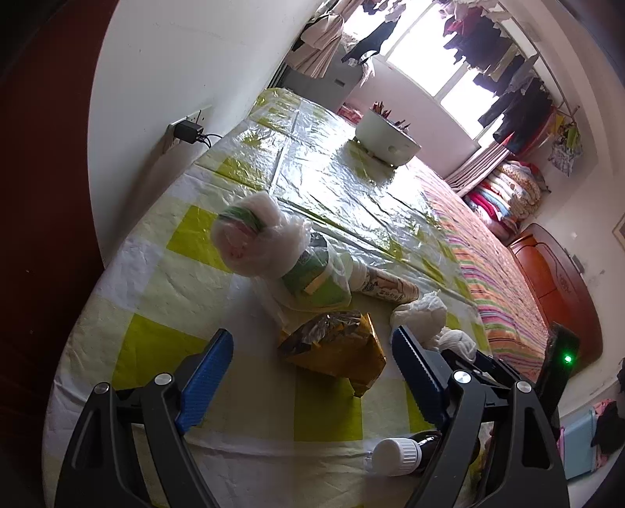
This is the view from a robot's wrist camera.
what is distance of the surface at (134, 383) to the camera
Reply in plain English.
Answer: Approximately 92 millimetres.
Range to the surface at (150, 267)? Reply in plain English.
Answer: That's 137 millimetres.
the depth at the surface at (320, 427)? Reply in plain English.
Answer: I'd estimate 134 millimetres.
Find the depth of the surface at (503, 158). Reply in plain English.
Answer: Looks like 2008 millimetres.
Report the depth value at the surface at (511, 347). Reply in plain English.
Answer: About 473 millimetres.
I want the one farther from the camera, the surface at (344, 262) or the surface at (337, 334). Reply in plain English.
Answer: The surface at (344, 262) is farther.
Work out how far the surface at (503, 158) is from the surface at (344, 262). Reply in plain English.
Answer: approx 3190 millimetres
